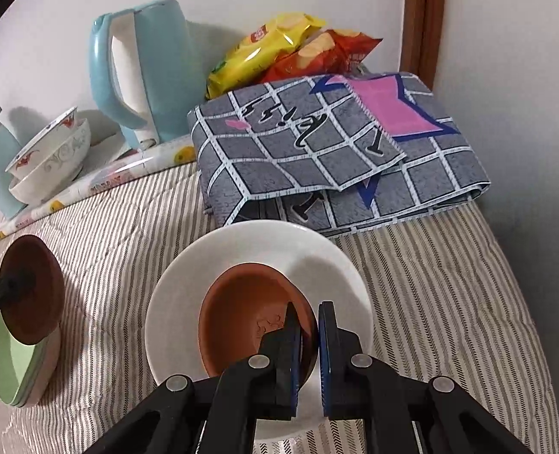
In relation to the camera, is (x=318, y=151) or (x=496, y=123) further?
(x=496, y=123)

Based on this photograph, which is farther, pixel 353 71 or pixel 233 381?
pixel 353 71

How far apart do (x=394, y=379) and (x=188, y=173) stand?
0.290 metres

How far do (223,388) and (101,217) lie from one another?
0.303 metres

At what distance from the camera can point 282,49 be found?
0.282 m

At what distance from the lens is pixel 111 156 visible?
1.211 ft

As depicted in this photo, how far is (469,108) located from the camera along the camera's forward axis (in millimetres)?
305

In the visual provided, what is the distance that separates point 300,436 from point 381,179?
0.695 feet

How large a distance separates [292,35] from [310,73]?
83 mm

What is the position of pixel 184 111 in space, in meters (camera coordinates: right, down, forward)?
(-0.124, -0.149, 0.304)

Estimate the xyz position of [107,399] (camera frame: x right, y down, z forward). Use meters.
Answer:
(-0.149, 0.137, 0.150)

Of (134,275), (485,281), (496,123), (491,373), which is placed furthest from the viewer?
(496,123)

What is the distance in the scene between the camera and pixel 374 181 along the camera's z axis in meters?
0.220

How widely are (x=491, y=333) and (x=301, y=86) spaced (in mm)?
279

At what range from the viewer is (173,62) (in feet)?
0.862

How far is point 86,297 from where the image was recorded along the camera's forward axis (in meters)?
0.212

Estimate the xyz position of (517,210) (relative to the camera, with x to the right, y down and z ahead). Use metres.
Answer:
(0.319, -0.029, 0.252)

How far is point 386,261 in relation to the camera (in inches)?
7.63

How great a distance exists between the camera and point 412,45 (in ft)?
1.132

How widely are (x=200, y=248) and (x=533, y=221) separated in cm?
37.7

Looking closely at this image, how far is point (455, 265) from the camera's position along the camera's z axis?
181mm

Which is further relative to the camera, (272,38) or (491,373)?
(272,38)

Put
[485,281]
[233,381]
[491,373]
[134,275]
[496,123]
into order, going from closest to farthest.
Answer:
[233,381] < [491,373] < [485,281] < [134,275] < [496,123]
